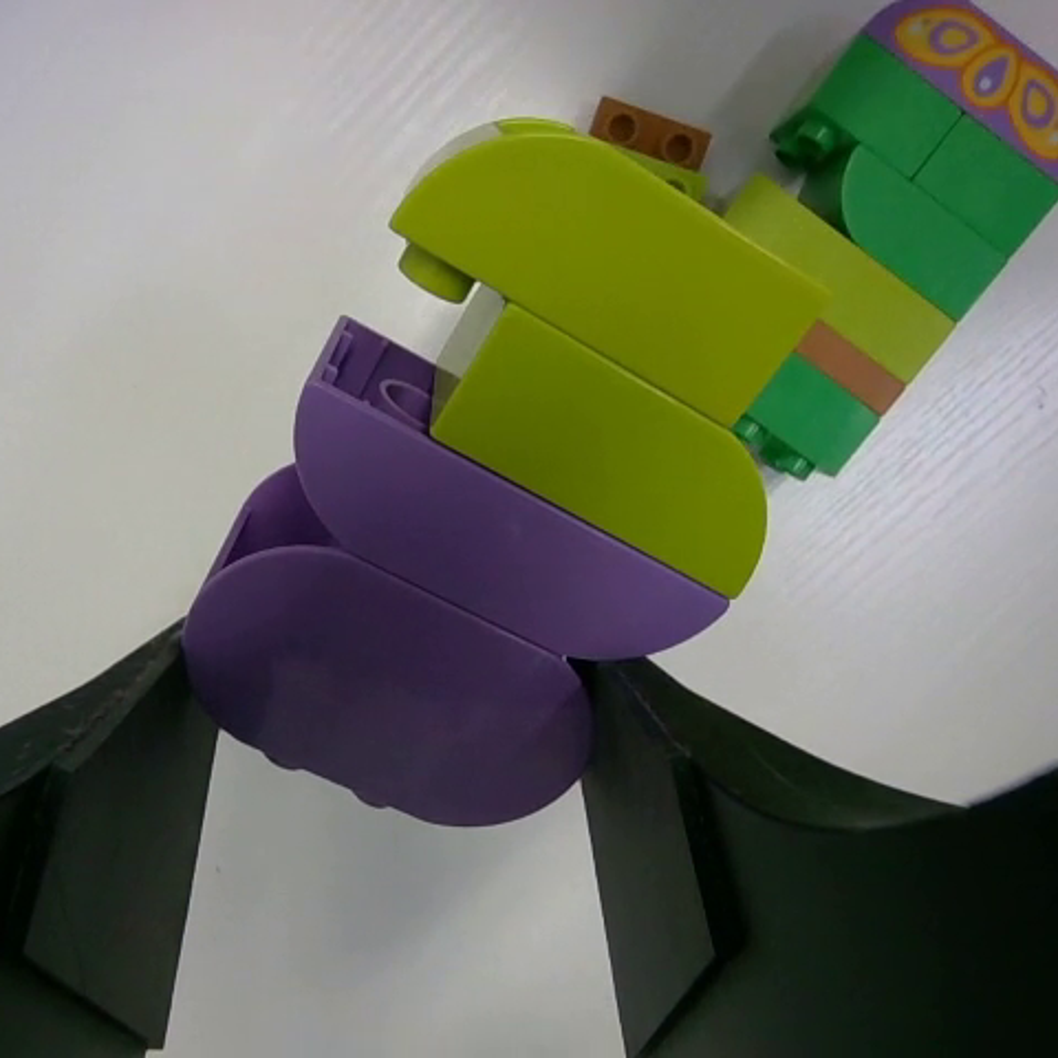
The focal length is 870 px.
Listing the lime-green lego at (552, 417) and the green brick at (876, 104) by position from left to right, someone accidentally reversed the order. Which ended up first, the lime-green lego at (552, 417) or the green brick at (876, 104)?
the green brick
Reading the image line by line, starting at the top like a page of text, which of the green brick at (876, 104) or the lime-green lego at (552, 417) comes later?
the lime-green lego
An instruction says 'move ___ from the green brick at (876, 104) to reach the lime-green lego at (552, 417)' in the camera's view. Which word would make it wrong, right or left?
right
